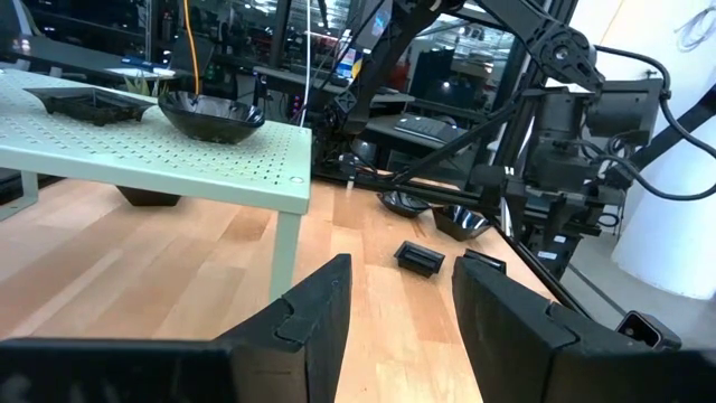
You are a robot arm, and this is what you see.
Looking through the camera, the point at (237, 235) is about 465 millimeters away.
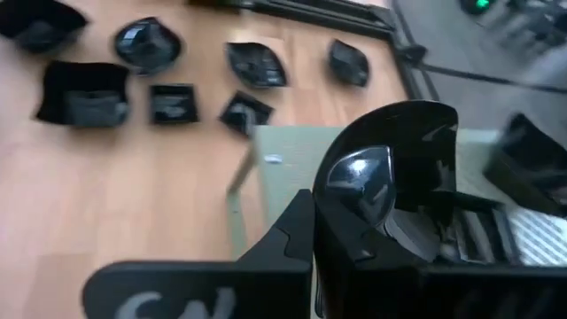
Looking through the camera, the point at (34, 215) is about 280 millimeters away.
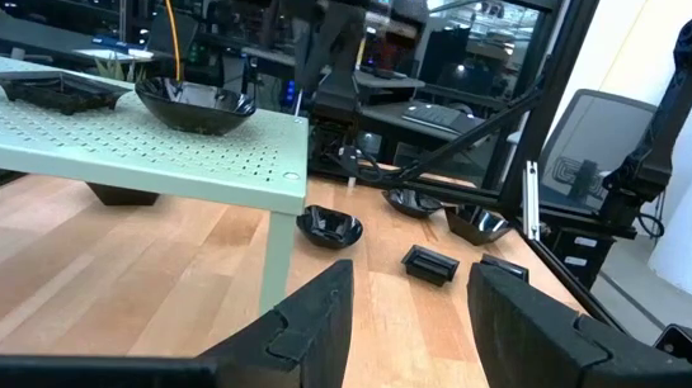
Looking through the camera, the point at (310, 370) is about 63 millimeters away.
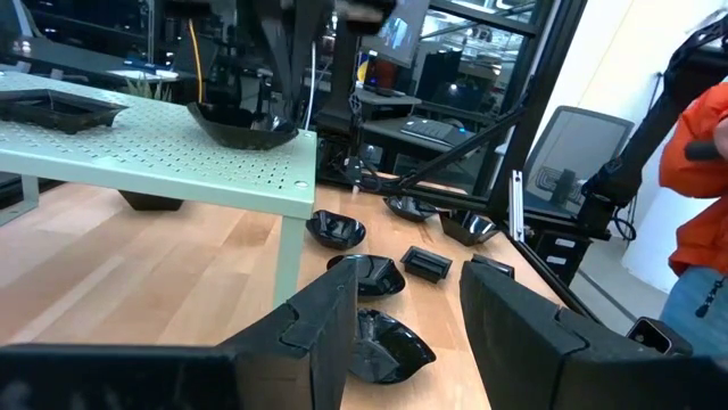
Looking through the camera, the point at (610, 49) is about 2030 millimeters away.
